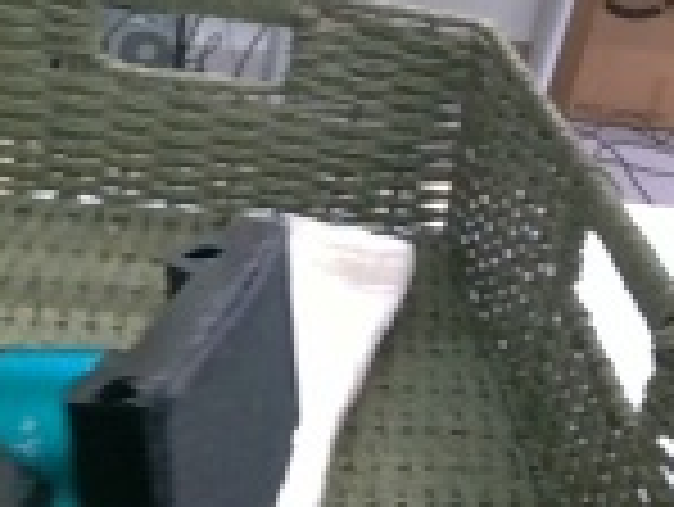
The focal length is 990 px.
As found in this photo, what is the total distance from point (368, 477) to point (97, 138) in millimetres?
206

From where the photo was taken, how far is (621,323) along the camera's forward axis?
474mm

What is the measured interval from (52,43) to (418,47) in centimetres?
15.5

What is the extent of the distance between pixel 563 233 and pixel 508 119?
0.261 ft

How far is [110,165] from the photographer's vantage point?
0.462m

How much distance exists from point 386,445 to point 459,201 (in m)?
0.151

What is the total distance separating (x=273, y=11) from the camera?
0.430 m

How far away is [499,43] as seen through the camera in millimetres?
419

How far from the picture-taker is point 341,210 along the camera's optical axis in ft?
1.596

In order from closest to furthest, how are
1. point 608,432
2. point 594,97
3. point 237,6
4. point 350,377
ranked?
point 608,432, point 350,377, point 237,6, point 594,97

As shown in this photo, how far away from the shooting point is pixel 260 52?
8.400 feet

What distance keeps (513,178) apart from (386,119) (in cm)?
9.2

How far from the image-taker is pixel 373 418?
1.215 feet

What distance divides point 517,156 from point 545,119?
30 millimetres

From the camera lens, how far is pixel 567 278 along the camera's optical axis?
1.110 feet

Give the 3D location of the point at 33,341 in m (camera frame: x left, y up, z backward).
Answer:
(0.109, -0.032, -0.383)

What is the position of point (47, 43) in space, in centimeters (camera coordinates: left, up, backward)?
(11.8, 8.8, -43.0)

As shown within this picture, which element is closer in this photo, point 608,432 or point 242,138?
point 608,432

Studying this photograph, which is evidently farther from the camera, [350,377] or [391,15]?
[391,15]

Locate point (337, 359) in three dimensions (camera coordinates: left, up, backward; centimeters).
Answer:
(-0.1, -3.9, -36.6)

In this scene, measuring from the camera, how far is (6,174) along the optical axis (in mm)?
458

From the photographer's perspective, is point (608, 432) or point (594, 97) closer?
point (608, 432)

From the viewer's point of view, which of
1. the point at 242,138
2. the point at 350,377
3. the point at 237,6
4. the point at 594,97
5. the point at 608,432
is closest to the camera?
the point at 608,432
